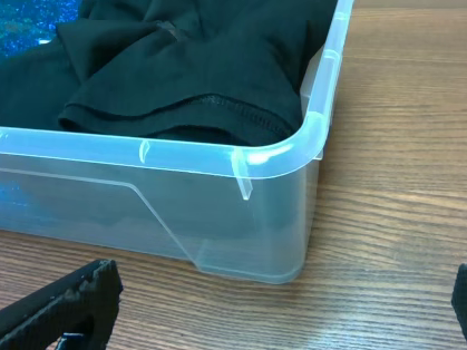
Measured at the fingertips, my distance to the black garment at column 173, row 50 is 154 millimeters.
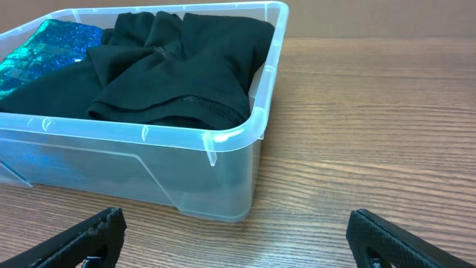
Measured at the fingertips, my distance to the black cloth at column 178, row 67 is 141 millimeters.
